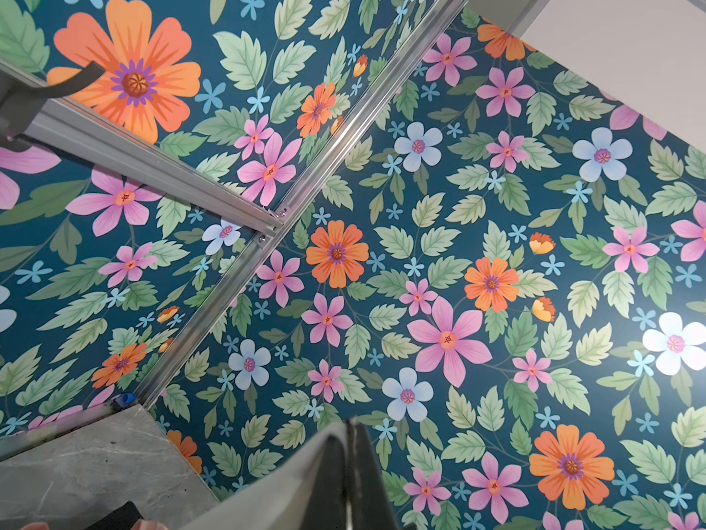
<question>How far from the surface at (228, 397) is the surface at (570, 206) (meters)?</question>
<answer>A straight line from the surface at (570, 206) to the surface at (228, 397) would be 0.699 m long.</answer>
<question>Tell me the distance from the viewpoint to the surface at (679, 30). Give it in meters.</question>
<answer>The distance between the camera and the surface at (679, 30) comes out to 0.588 m.</answer>
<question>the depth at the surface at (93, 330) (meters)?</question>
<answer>The surface at (93, 330) sits 0.431 m from the camera.</answer>
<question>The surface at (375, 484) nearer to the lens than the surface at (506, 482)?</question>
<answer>yes</answer>
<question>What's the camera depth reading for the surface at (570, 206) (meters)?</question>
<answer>From the lens, the surface at (570, 206) is about 0.541 m away.</answer>
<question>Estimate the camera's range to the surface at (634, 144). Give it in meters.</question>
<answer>From where the picture was taken, the surface at (634, 144) is about 0.530 m away.</answer>
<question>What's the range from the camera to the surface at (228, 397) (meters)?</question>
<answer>By my estimate, the surface at (228, 397) is 0.625 m from the camera.</answer>
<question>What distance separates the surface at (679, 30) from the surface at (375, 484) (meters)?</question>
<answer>Between the surface at (679, 30) and the surface at (375, 484), the distance is 0.908 m.</answer>
